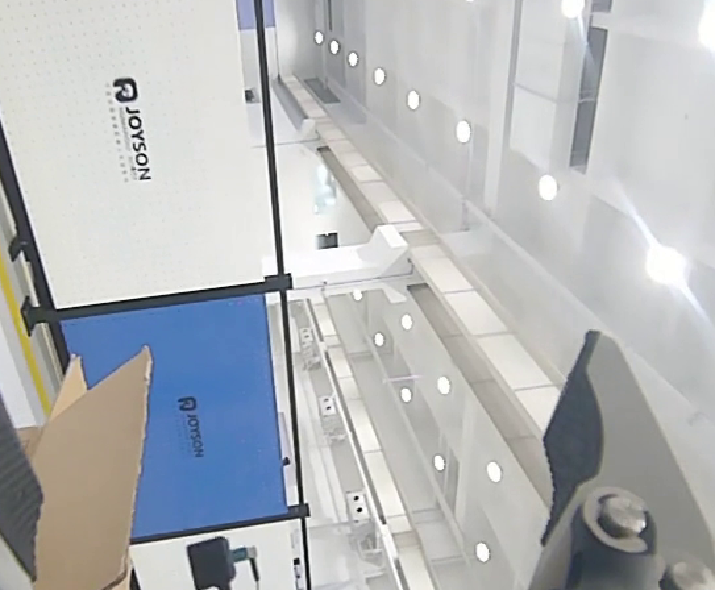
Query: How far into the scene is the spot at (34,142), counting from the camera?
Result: about 232 cm
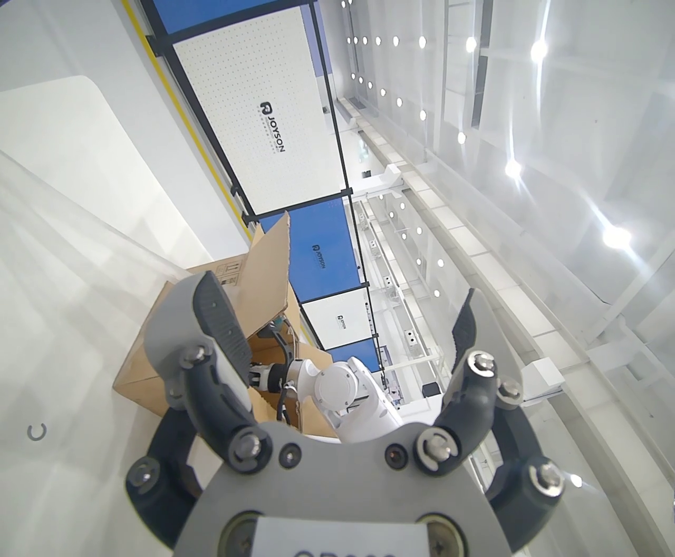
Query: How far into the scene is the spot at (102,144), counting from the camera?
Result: about 39 cm
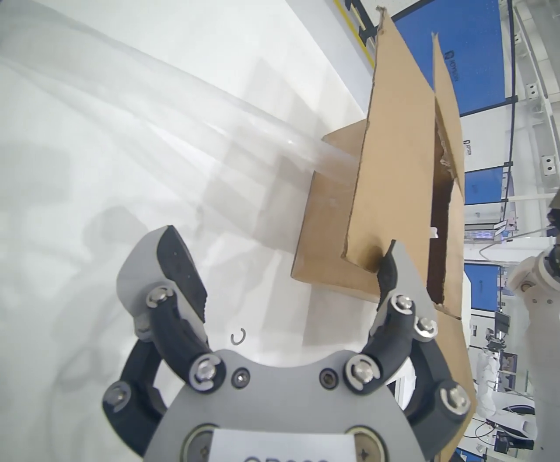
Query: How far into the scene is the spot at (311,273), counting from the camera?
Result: about 26 cm
